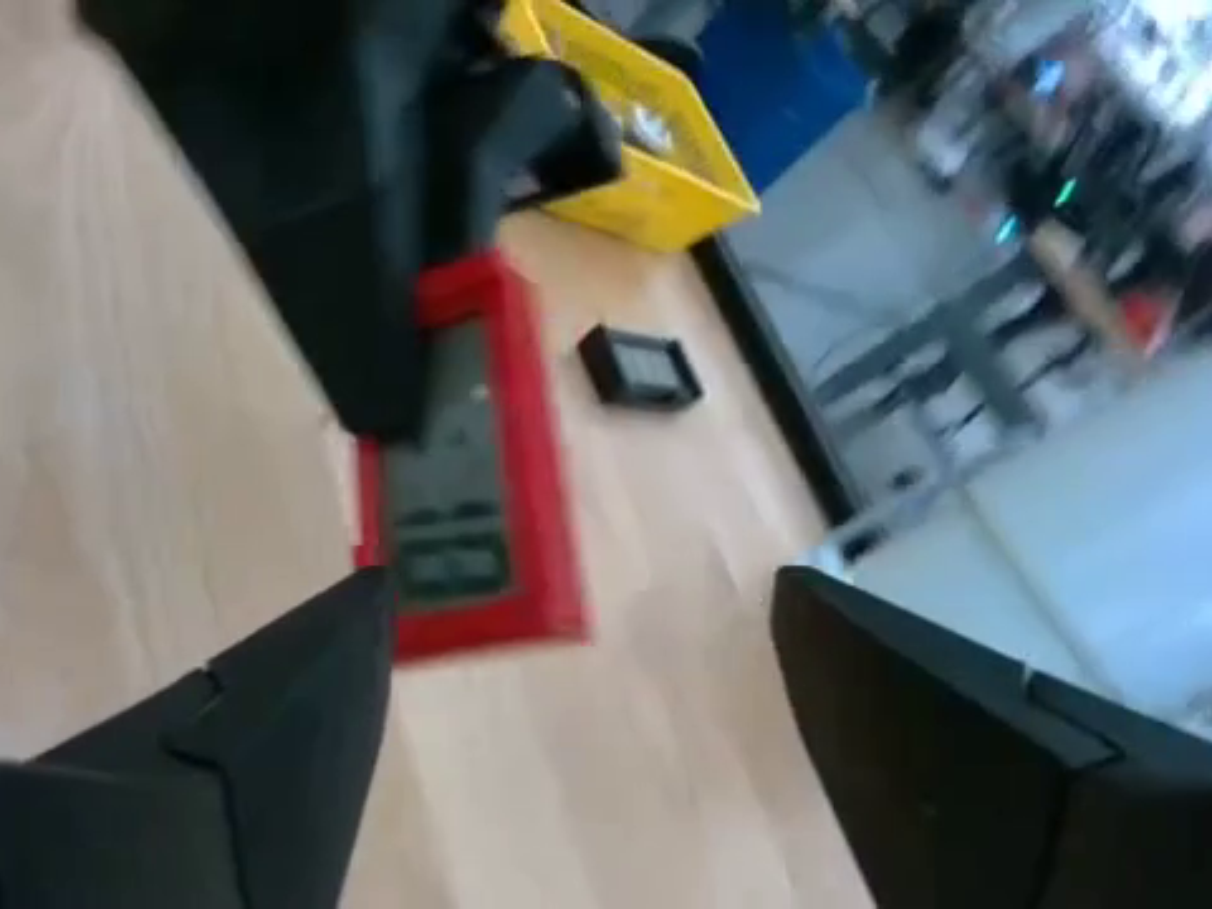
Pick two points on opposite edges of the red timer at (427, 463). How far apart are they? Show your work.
True size ~ 3.2 cm
Endpoints: (358, 474), (555, 443)
Size in pixels = sqrt((555 - 358)**2 + (474 - 443)**2) = 199 px
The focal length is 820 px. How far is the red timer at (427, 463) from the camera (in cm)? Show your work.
Distance from the camera = focal length * true size / size in pixels = 820 * 3.2 / 199 = 13.2 cm
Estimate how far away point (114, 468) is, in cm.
21.3
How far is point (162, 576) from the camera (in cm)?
20.7
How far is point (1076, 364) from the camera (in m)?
2.689
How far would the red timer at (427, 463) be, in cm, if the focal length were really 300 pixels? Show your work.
Distance from the camera = focal length * true size / size in pixels = 300 * 3.2 / 199 = 4.8 cm
